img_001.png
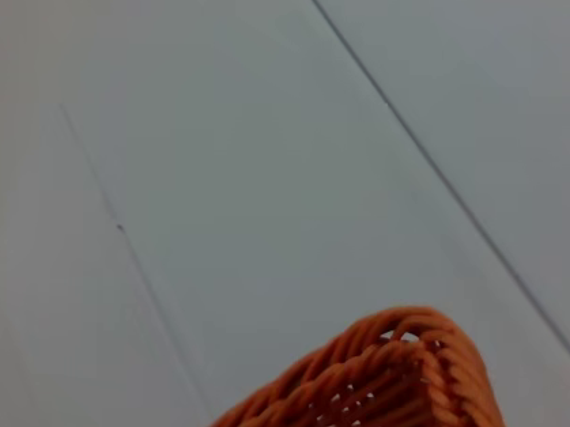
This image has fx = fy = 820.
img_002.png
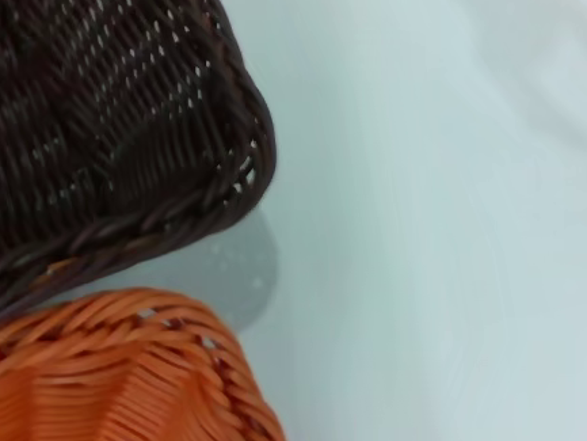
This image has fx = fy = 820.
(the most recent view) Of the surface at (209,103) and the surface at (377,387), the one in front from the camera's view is the surface at (209,103).
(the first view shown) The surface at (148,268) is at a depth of eight hundred seventy-nine millimetres.
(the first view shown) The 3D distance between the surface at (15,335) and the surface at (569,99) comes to eight hundred sixty-three millimetres.
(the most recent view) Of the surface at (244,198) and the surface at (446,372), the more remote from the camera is the surface at (446,372).
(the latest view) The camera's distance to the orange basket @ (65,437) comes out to two hundred eighty-seven millimetres.
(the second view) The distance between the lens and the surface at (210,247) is three hundred fifty-one millimetres.
